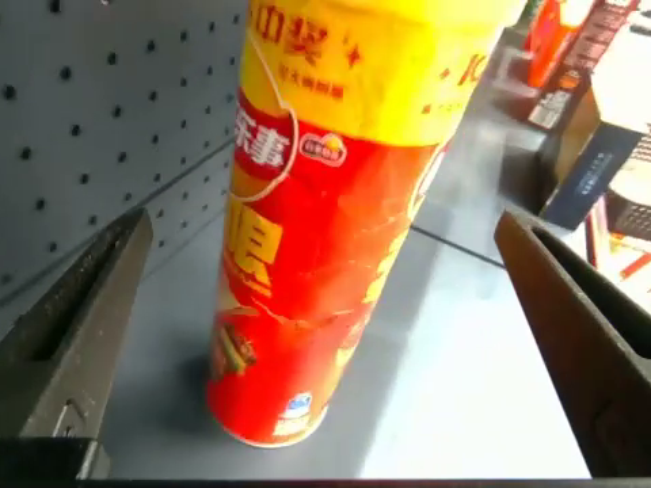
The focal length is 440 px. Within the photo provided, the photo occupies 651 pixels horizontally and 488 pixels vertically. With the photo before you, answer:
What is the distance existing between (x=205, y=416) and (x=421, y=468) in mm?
107

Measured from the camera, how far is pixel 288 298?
142 mm

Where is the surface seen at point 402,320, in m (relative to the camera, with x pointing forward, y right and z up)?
(0.294, 0.049, -0.050)

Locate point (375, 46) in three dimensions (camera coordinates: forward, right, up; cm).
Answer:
(9.5, 1.0, 4.2)

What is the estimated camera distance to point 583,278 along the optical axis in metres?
0.102

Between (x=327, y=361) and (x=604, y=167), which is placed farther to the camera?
(x=604, y=167)

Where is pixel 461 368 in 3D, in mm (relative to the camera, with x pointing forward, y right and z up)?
(275, 82, -75)

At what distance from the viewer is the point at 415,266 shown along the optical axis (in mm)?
342

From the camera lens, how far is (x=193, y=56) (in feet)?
0.772

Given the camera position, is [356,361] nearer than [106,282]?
No

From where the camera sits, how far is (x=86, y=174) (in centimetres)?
19.5

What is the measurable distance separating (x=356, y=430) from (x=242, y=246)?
0.430 feet

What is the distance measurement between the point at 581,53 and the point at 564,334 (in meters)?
0.579

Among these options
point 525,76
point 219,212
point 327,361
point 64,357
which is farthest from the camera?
point 525,76

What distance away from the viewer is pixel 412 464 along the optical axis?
218 millimetres

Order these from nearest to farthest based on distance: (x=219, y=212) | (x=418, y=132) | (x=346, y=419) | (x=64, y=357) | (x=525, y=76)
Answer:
(x=64, y=357), (x=418, y=132), (x=346, y=419), (x=219, y=212), (x=525, y=76)

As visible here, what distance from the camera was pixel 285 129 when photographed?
0.111 m

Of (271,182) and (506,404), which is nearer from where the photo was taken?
(271,182)

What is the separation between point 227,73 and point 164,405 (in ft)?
0.648

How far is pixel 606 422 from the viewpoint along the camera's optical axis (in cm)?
8.7

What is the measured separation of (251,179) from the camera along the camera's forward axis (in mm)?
125

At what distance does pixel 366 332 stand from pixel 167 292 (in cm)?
12.6

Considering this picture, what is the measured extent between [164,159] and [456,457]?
0.223 m
